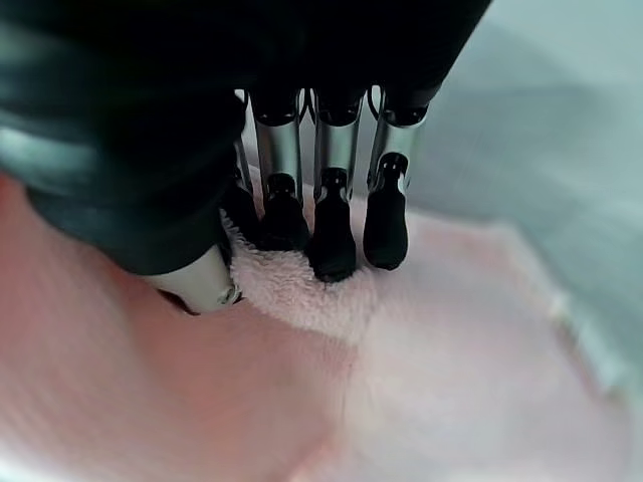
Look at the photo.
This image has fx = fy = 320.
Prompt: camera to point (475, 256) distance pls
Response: About 17.8 cm.

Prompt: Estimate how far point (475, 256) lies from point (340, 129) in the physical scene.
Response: About 11.3 cm.

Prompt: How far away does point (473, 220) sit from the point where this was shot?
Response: About 17.2 cm.

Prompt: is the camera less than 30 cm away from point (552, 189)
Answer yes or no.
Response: Yes.

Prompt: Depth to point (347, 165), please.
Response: About 12.9 cm.

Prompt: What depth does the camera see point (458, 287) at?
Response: About 17.3 cm.

